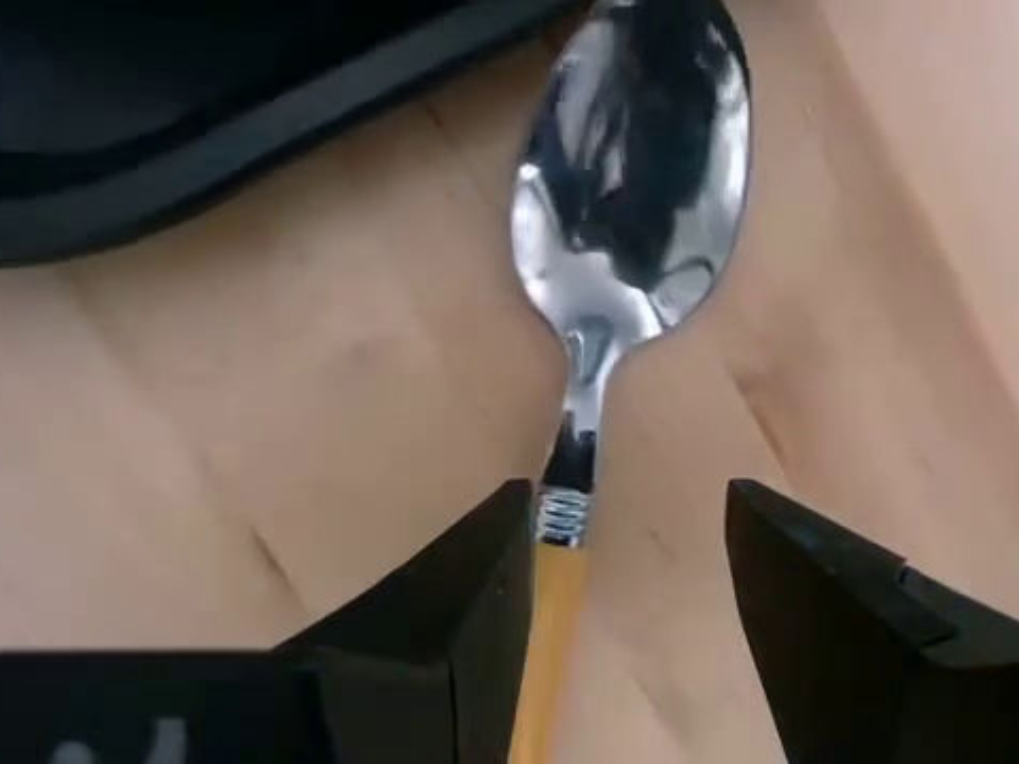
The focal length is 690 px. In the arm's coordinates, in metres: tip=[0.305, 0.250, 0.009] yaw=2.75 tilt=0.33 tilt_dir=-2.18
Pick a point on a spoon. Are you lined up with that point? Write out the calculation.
Spoon: at (633, 166)
Where the gripper would land: (619, 480)
Gap right in the picture ~ 0.000 m
Gap up in the picture ~ 0.056 m
Picture right, in the arm's axes = (cos(yaw), sin(yaw)) = (cos(2.75), sin(2.75)) = (-0.924, 0.382)
Picture up, in the arm's axes = (-sin(yaw), cos(yaw)) = (-0.382, -0.924)
Move = gap right * picture right + gap up * picture up = 0.000 * (-0.924, 0.382) + 0.056 * (-0.382, -0.924) = (-0.021, -0.052) m
Target = tip + move = (0.305, 0.250) + (-0.021, -0.052) = (0.284, 0.198) m
Distance to move = sqrt((-0.021)**2 + (-0.052)**2) = 0.056 m
Lined up (within 0.02 m)? 0.056 >= 0.02, so no
